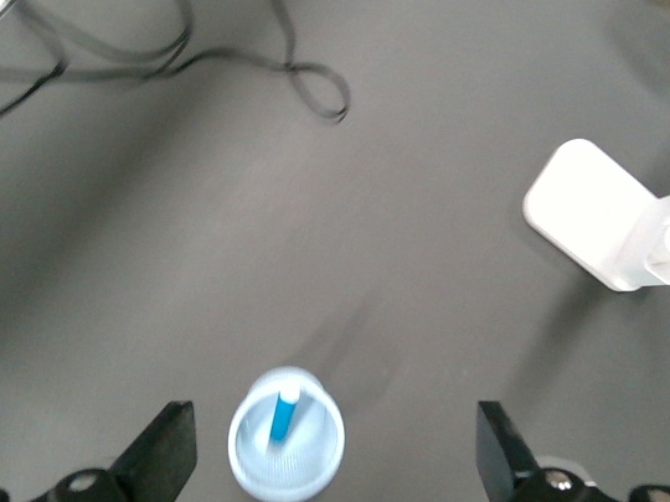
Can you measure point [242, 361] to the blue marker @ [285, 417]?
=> 10 centimetres.
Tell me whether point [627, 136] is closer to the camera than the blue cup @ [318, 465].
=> Nope.
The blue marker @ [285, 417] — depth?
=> 39 centimetres.
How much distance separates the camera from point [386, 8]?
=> 53 centimetres.
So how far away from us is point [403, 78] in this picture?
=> 53 centimetres.
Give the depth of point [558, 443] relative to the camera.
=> 51 centimetres.
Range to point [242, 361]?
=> 48 centimetres.
